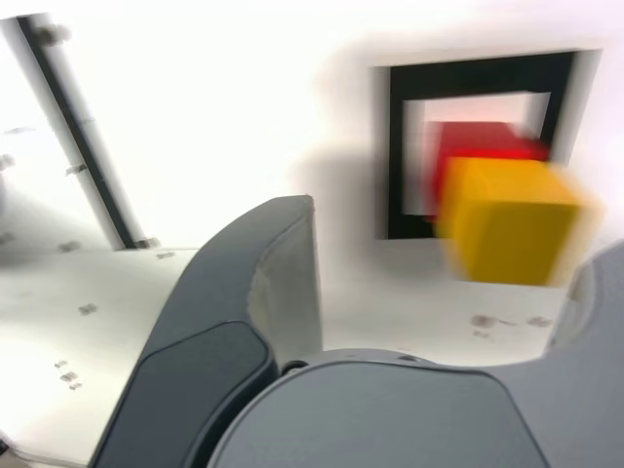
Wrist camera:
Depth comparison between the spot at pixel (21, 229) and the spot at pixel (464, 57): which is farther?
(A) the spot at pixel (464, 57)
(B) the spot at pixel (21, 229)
(B) the spot at pixel (21, 229)
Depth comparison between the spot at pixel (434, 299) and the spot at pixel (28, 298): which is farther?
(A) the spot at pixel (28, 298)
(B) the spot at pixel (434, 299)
(A) the spot at pixel (28, 298)
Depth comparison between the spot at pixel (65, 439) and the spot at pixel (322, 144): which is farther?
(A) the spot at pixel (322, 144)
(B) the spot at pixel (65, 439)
(B) the spot at pixel (65, 439)
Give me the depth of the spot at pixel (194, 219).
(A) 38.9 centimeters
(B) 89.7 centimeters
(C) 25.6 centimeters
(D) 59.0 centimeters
(C) 25.6 centimeters
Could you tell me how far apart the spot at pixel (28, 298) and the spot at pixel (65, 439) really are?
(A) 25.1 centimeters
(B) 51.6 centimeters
(A) 25.1 centimeters
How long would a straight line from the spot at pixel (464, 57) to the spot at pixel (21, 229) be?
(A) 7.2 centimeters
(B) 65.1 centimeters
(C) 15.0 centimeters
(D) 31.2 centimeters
(D) 31.2 centimeters
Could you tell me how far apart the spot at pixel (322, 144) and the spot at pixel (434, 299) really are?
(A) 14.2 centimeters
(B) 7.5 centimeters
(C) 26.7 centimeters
(A) 14.2 centimeters
